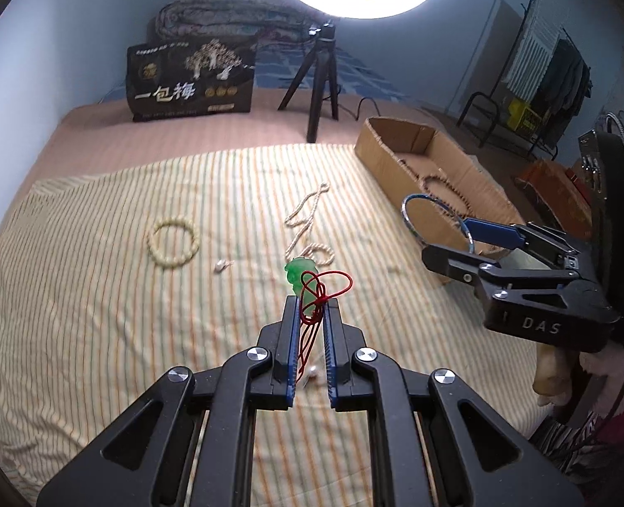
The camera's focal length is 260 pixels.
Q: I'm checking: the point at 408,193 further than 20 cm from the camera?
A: Yes
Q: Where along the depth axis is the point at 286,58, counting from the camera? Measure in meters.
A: Roughly 0.771 m
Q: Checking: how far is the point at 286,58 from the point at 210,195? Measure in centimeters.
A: Roughly 84.0 cm
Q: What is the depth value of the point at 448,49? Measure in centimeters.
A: Roughly 127.7 cm
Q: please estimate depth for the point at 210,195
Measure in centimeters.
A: Roughly 27.5 cm
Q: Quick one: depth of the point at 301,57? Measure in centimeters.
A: Roughly 81.2 cm
